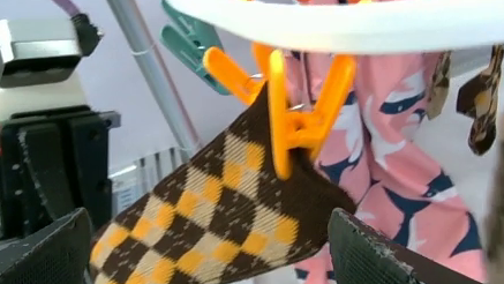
1. A person facing the same way as the camera: which side of the orange clip at (294, 124) is the grey pole at (115, 1) on for them, right or left?
left
2. In image terms, which way, left or right, should the gripper shift to go from the orange clip at (294, 124) over to the grey pole at (115, 1)?
left
3. Sweeping a ruler's edge top-to-bottom across the picture, which object does it meet first, the grey pole at (115, 1) or the orange clip at (294, 124)?
the grey pole
